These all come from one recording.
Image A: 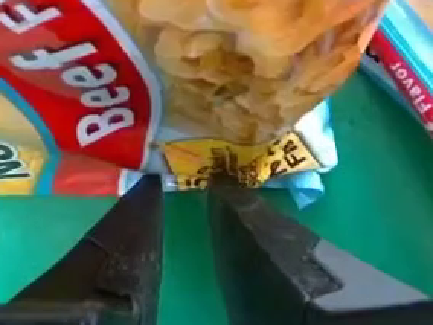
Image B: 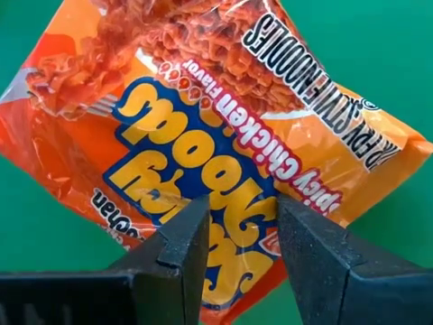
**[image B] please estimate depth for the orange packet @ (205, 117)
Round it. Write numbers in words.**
four inches

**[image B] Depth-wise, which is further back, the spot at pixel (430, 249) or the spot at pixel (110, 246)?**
the spot at pixel (110, 246)

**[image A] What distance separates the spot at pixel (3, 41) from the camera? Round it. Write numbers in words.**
two inches

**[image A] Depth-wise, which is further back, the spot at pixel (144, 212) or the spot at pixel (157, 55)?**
the spot at pixel (144, 212)

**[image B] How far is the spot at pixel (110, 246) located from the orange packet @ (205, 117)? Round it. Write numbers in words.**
four inches

